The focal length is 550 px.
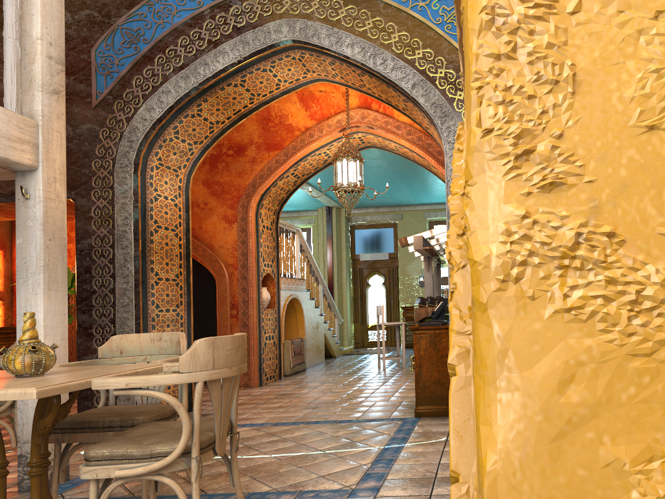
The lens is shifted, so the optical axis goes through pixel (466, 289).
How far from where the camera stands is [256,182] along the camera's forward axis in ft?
31.6

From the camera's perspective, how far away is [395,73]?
6.23m

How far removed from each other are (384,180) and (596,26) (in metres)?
13.8

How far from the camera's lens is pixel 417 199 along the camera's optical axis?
16.4 meters

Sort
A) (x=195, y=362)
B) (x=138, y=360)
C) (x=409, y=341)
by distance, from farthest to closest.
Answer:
(x=409, y=341) > (x=138, y=360) > (x=195, y=362)

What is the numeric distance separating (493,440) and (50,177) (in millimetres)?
5229

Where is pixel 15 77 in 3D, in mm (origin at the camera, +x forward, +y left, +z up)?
(4101, 3364, 1568)

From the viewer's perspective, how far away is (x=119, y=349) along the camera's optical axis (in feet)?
13.2

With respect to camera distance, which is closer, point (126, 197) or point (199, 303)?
point (126, 197)

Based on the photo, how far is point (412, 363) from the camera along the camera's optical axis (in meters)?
11.2

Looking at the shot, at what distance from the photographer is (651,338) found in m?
0.44

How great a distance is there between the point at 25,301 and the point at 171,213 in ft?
10.1

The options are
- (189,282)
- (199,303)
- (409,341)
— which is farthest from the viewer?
(409,341)

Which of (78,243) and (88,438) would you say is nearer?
(88,438)

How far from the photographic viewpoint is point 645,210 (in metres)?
0.45

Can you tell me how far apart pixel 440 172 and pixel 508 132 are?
9.54 m

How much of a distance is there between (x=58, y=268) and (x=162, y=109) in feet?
8.92

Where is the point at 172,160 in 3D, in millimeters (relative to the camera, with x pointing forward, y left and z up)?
(7020, 3753, 1628)

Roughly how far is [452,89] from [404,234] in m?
11.2

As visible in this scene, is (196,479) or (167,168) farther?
(167,168)

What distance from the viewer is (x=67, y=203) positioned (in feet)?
22.1

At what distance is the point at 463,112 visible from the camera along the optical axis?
630 centimetres

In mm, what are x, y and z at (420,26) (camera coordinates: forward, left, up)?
(6355, 573, 3011)
